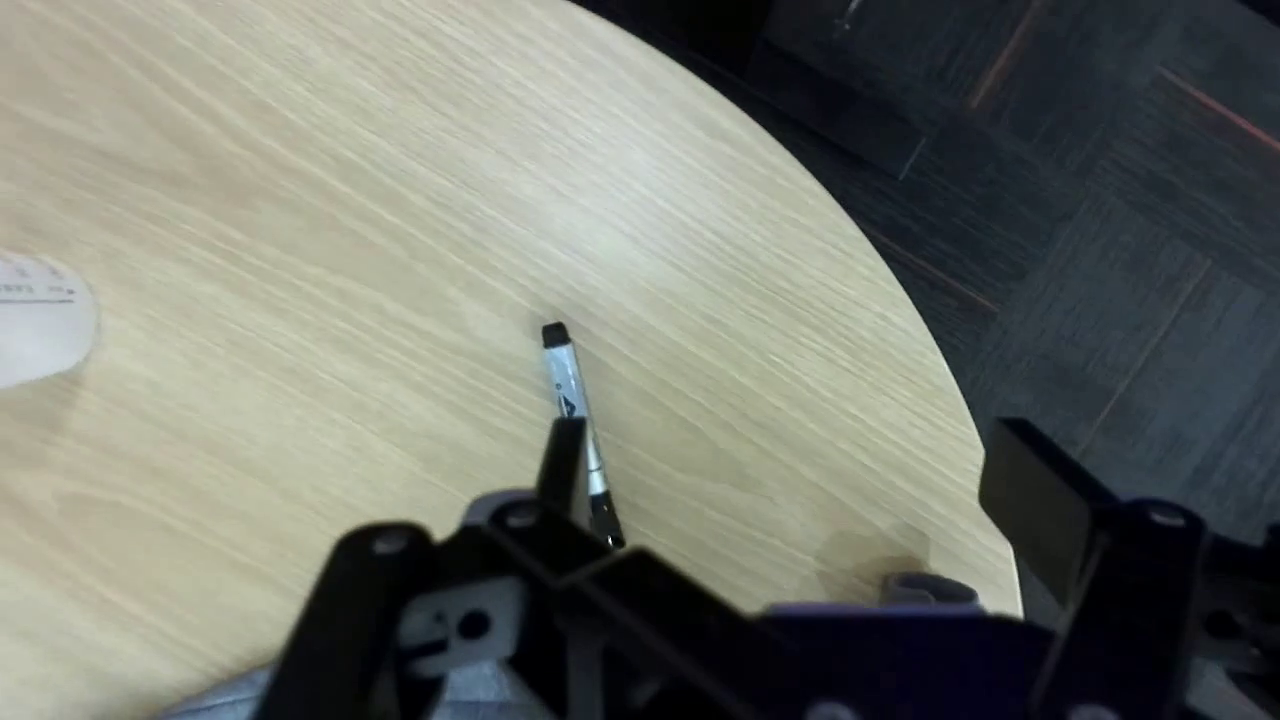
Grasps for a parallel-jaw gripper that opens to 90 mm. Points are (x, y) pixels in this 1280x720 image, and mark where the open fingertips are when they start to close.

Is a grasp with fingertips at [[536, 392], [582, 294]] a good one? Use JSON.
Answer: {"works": false, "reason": "slips"}

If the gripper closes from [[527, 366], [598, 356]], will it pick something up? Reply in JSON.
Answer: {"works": true}

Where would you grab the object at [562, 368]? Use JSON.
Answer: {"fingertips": [[530, 367], [596, 355]]}

